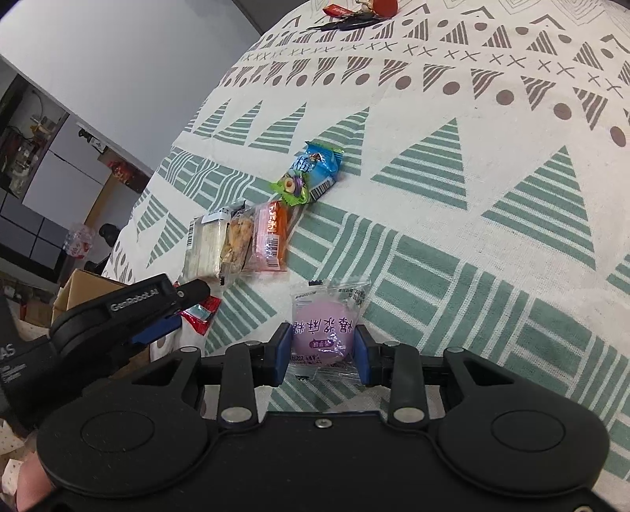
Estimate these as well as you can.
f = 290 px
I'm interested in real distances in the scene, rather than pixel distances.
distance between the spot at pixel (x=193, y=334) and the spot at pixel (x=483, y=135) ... 0.268 m
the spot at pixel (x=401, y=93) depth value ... 0.214 m
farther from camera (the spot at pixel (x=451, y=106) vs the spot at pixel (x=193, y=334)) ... The spot at pixel (x=193, y=334)
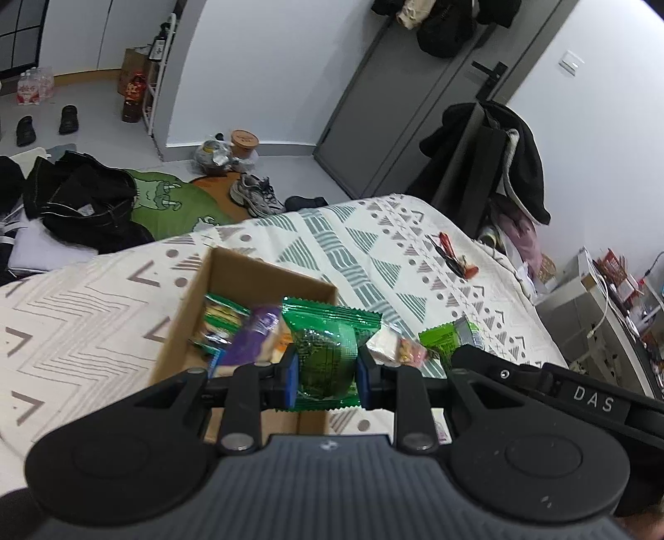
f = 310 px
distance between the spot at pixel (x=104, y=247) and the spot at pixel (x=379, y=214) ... 0.743 m
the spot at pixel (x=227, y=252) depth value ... 0.329 m
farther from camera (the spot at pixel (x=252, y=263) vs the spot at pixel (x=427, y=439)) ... The spot at pixel (x=252, y=263)
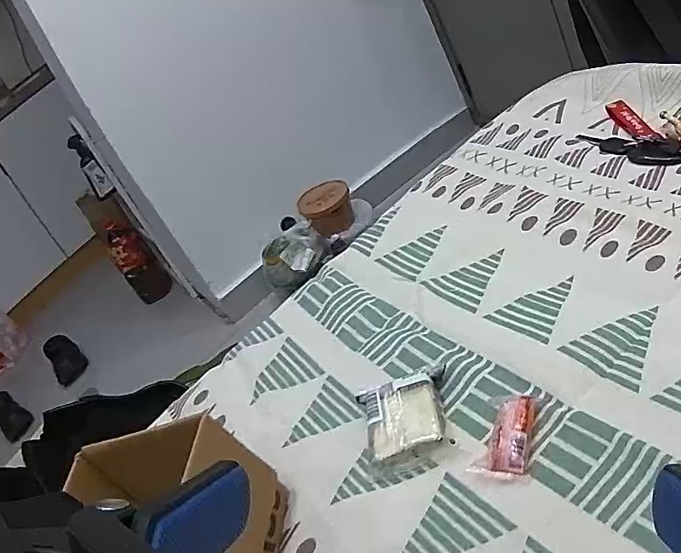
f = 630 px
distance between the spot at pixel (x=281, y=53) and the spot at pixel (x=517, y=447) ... 1.347 m
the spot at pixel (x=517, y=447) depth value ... 0.361 m
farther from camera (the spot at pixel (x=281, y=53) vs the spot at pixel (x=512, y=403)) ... The spot at pixel (x=281, y=53)
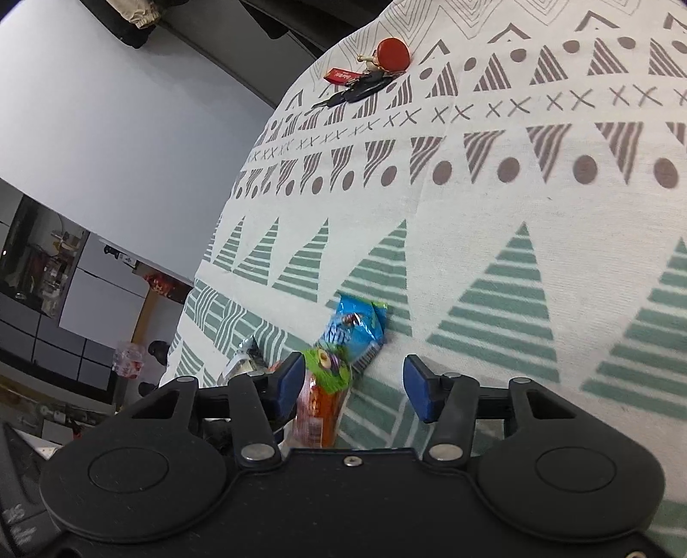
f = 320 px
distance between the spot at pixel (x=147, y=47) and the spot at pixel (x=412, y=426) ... 1.586 m
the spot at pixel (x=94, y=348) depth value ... 2.193 m
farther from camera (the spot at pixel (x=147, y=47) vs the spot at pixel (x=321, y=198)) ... The spot at pixel (x=147, y=47)
